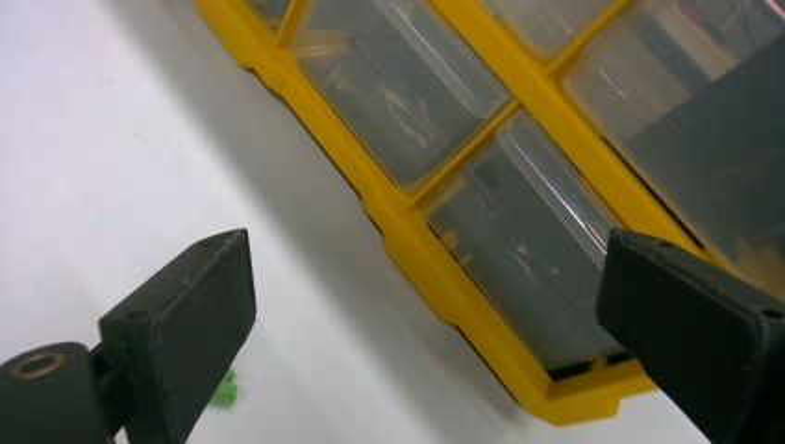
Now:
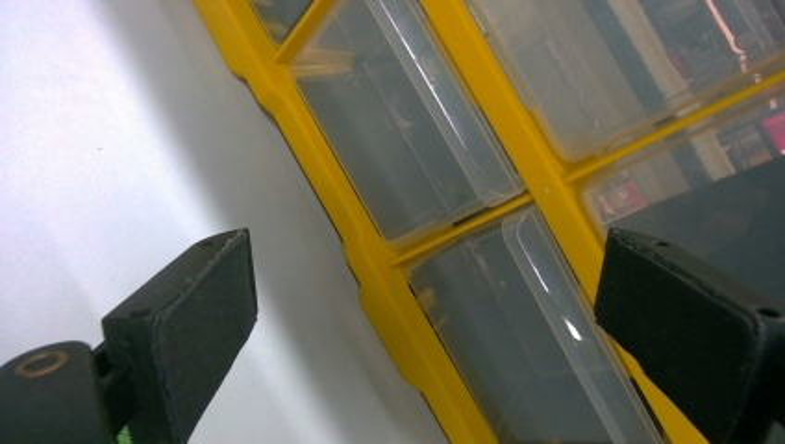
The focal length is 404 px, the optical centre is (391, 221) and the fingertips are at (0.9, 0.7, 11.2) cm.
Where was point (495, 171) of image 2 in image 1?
[479, 82]
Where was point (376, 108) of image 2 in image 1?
[377, 80]
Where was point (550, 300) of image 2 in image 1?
[563, 205]
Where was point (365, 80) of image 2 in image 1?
[362, 57]
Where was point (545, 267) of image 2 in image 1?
[545, 165]
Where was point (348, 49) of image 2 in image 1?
[340, 29]
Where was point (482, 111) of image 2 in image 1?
[459, 34]
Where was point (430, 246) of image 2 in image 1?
[439, 178]
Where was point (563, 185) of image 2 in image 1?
[544, 80]
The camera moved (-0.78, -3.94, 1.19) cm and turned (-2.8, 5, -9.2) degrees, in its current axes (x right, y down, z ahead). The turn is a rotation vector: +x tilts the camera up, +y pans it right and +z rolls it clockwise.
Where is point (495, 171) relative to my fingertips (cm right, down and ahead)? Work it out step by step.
Same point in image 1: (479, 82)
Lens distortion: small
Corrected for the turn = (479, 82) rotated by (2.8, -5, 9.2) degrees = (467, 75)
Disparity in y = 75 − 171 = -96 px
Pixels from centre = 75 − 221 = -146 px
Depth = (focal length × move down − pixels from centre × move ahead) / disparity = (404 × (-3.94) − (-146) × 1.19) / (-96) = (-1591.76 − (-173.74)) / (-96) = -1418.02 / (-96) = 14.8 cm
Right of the camera = (x − centre x) × depth / focal length = (495 − 391) × 14.8 / 404 = 3.8 cm
Down from the camera = (y − centre y) × depth / focal length = (171 − 221) × 14.8 / 404 = -1.8 cm
From the fingertips = (right, down, depth) − fingertips = (3.8, -1.8, 14.8) − (0.9, 0.7, 11.2) = (2.9, -2.5, 3.6) cm
Would closing now pinch that exact spot? no
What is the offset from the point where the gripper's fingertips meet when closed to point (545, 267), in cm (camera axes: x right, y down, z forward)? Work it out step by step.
Same point in image 1: (545, 165)
Lens distortion: small
Corrected for the turn = (545, 165) rotated by (2.8, -5, 9.2) degrees = (515, 169)
Disparity in y = 169 − 267 = -98 px
Pixels from centre = 169 − 221 = -52 px
Depth = (focal length × move down − pixels from centre × move ahead) / disparity = (404 × (-3.94) − (-52) × 1.19) / (-98) = (-1591.76 − (-61.88)) / (-98) = -1529.88 / (-98) = 15.6 cm
Right of the camera = (x − centre x) × depth / focal length = (545 − 391) × 15.6 / 404 = 5.9 cm
Down from the camera = (y − centre y) × depth / focal length = (267 − 221) × 15.6 / 404 = 1.8 cm
From the fingertips = (right, down, depth) − fingertips = (5.9, 1.8, 15.6) − (0.9, 0.7, 11.2) = (5.0, 1.1, 4.4) cm
Would closing now pinch that exact spot? no
